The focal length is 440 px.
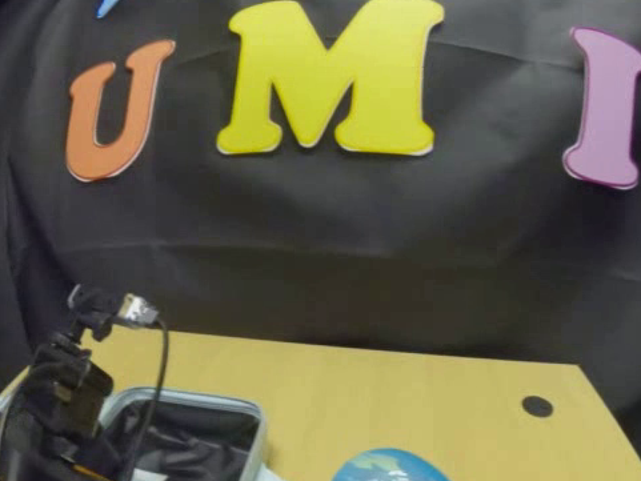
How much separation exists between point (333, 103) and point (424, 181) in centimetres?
20.6

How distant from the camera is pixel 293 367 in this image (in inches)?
26.41

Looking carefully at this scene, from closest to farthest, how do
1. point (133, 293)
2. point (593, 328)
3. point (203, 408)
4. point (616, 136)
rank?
1. point (203, 408)
2. point (616, 136)
3. point (593, 328)
4. point (133, 293)

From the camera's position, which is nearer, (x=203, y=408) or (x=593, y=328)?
(x=203, y=408)

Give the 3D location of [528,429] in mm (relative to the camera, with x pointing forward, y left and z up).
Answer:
(487, -297, -300)

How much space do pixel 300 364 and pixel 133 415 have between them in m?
0.305

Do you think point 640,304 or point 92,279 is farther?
point 92,279

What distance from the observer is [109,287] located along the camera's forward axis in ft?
2.878

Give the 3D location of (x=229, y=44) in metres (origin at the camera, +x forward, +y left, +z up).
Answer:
(0.691, 0.182, 0.425)

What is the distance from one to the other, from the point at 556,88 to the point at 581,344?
1.785 ft

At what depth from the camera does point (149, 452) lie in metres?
0.412

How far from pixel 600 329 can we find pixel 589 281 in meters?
0.120

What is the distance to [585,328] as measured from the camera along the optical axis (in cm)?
65.8

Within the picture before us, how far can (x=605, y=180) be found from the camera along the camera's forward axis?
589 millimetres

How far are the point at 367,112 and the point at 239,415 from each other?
524mm

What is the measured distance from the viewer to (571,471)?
0.389 m

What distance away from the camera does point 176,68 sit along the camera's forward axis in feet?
2.399

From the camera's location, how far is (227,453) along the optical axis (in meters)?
0.405

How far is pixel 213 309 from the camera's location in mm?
800

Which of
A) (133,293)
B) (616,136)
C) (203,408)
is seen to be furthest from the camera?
(133,293)

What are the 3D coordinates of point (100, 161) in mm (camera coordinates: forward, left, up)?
(821, 485, 225)

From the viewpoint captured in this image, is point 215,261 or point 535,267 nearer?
point 535,267

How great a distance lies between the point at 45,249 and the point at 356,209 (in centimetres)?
80.5
